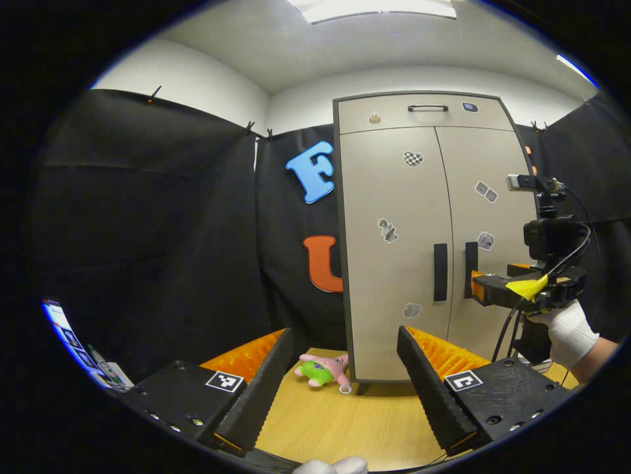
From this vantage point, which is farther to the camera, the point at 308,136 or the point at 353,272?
the point at 308,136

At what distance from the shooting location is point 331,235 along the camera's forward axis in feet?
3.44

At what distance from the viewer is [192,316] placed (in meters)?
0.69

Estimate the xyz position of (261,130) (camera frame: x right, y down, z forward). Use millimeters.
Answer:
(-539, -1098, 1666)

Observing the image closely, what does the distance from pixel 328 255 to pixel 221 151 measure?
80.5cm

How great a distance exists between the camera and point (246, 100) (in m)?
1.47

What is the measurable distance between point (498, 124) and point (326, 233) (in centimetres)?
91.5

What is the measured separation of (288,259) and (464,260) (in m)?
0.85

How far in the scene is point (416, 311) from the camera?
45.0 cm

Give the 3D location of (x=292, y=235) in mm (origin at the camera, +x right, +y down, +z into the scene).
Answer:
(-119, -10, 1093)

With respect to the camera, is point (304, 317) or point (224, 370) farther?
point (304, 317)

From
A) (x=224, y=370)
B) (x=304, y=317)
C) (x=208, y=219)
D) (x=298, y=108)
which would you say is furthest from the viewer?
(x=298, y=108)

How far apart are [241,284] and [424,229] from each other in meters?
0.83

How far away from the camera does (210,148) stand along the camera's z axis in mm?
839

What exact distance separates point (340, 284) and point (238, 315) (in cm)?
53.1

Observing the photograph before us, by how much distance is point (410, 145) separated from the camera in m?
0.45

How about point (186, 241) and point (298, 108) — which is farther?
point (298, 108)

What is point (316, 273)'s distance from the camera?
1.05 meters

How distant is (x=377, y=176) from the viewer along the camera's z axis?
479 mm

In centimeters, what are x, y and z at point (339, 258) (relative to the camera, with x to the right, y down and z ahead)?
(11.7, 12.0, 102.4)

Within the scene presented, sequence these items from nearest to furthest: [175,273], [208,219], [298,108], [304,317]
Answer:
[175,273] → [208,219] → [304,317] → [298,108]

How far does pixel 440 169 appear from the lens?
1.401 ft

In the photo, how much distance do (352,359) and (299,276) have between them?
2.031 feet
